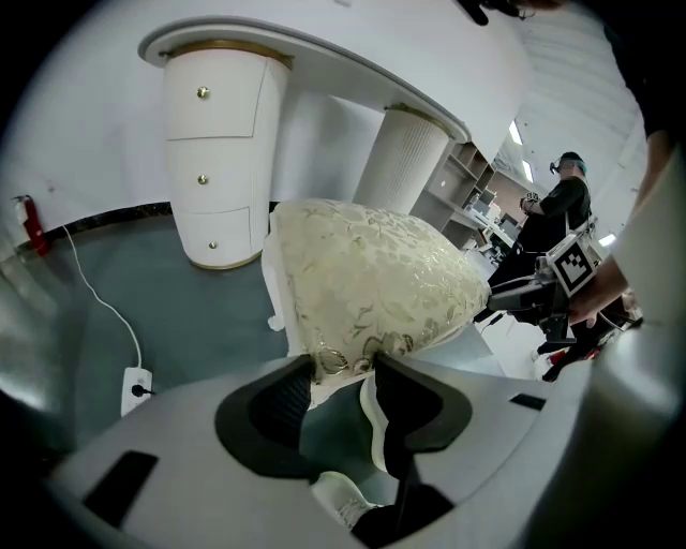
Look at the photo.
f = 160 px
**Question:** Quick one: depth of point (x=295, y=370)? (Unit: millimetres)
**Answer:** about 83 mm

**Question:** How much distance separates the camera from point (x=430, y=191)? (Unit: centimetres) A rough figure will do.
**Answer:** about 102 cm

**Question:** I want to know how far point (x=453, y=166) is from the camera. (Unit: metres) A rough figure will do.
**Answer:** about 1.00 m

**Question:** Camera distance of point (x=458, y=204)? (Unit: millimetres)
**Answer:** about 1296 mm

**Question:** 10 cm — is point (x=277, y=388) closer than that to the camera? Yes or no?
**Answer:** yes

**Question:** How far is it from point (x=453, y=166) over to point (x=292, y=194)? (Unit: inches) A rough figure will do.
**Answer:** about 50 in

